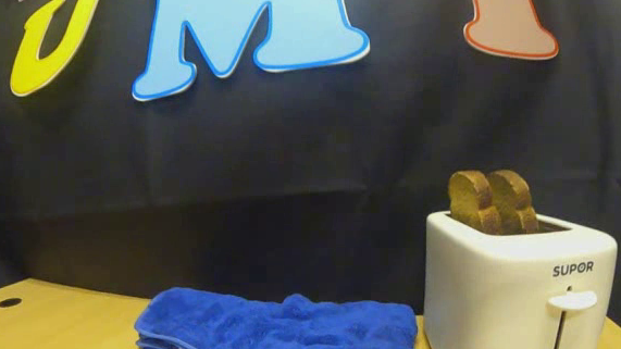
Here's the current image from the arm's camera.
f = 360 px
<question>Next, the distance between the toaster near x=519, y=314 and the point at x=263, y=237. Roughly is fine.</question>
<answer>34 cm.</answer>
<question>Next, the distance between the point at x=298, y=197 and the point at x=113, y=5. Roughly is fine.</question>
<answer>55 cm.</answer>
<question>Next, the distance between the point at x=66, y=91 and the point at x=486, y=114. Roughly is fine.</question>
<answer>69 cm.</answer>
